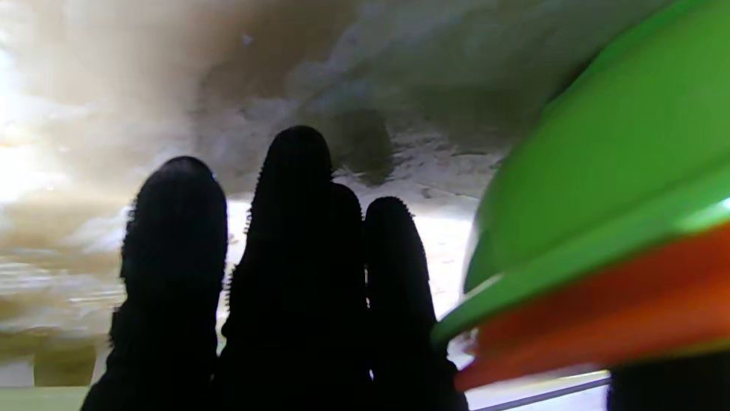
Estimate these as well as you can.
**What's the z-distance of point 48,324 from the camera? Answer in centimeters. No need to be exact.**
20 centimeters

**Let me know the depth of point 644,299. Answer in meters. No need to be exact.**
0.05 meters

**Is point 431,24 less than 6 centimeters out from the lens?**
No

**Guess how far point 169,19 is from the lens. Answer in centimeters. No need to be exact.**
7 centimeters

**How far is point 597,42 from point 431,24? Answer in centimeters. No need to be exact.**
5 centimeters

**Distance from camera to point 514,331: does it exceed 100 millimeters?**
No

